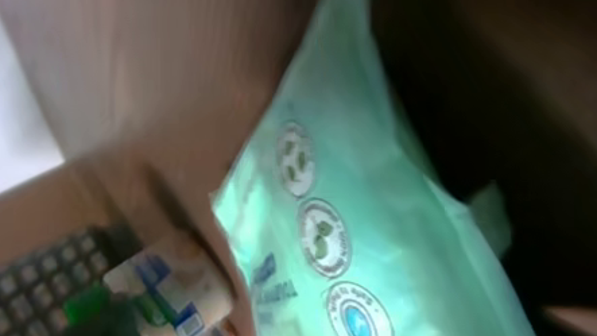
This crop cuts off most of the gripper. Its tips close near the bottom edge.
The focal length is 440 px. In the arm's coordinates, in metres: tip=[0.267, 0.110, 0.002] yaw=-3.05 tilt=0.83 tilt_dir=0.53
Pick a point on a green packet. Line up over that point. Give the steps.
Green packet: pixel (388, 273)
Where the gripper would land: (380, 256)
Gap right in the picture ≈ 0.013 m
Gap up in the picture ≈ 0.029 m, after correcting for the viewing angle (in raw pixels, the point is below the landing spot)
Picture right, in the arm's axes = (cos(yaw), sin(yaw)) = (cos(-3.05), sin(-3.05)) = (-0.996, -0.091)
Picture up, in the arm's axes = (-sin(yaw), cos(yaw)) = (0.091, -0.996)
Move = gap right * picture right + gap up * picture up = 0.013 * (-0.996, -0.091) + 0.029 * (0.091, -0.996) = (-0.010, -0.030) m
Target = tip + move = (0.267, 0.110) + (-0.010, -0.030) = (0.257, 0.080) m
Length of the move = sqrt((-0.010)^2 + (-0.030)^2) = 0.032 m
Lined up to begin with (within 0.02 m)? 0.032 >= 0.02, so no
